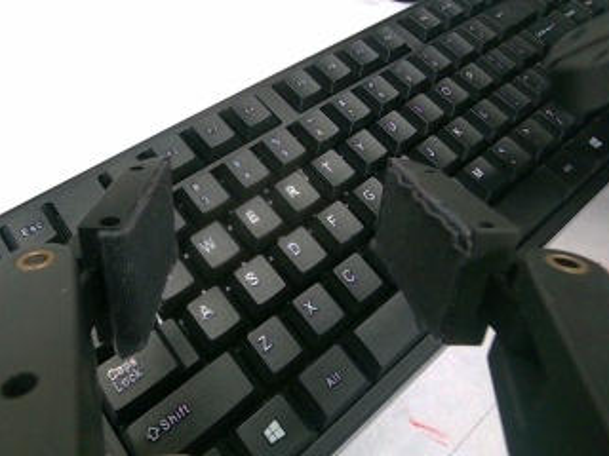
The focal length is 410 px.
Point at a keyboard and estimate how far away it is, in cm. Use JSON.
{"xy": [286, 346], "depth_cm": 12.9}
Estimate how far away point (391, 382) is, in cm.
13.2
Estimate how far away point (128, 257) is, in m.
0.077
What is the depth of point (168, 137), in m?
0.160
